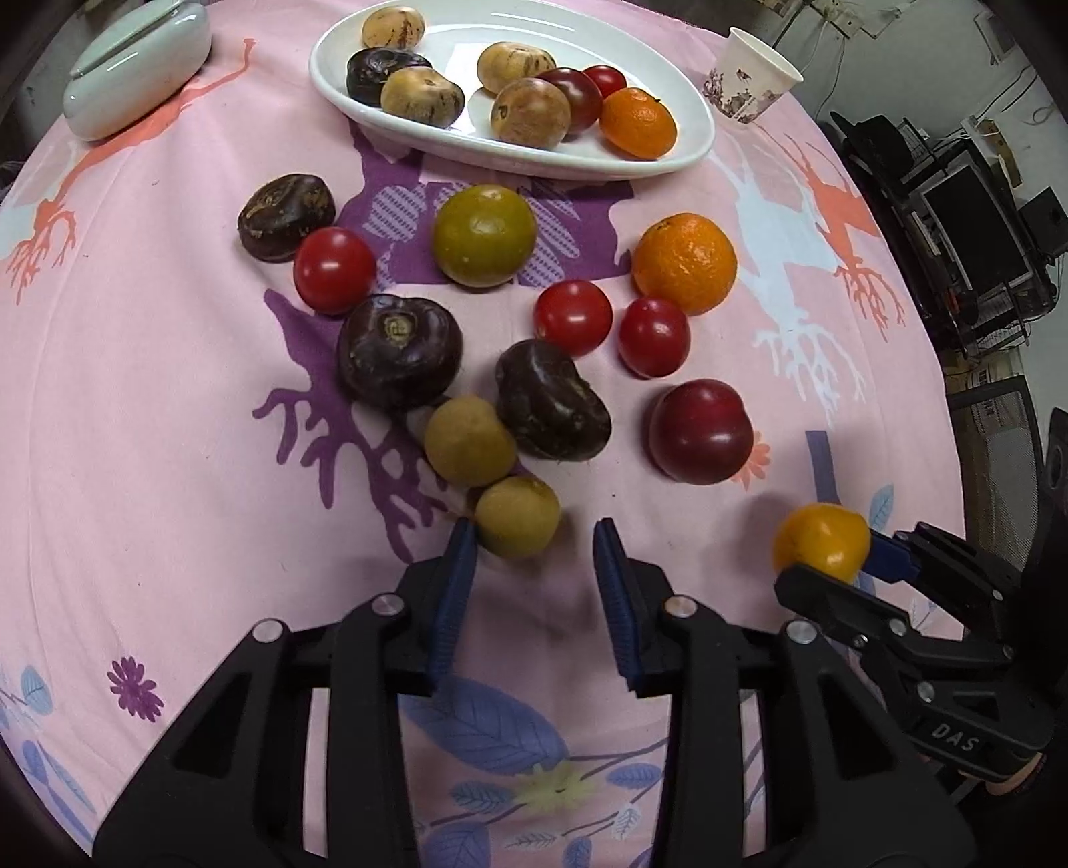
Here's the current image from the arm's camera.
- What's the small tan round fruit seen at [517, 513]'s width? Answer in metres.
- 0.026 metres
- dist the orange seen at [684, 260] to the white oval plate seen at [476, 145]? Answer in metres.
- 0.094 metres
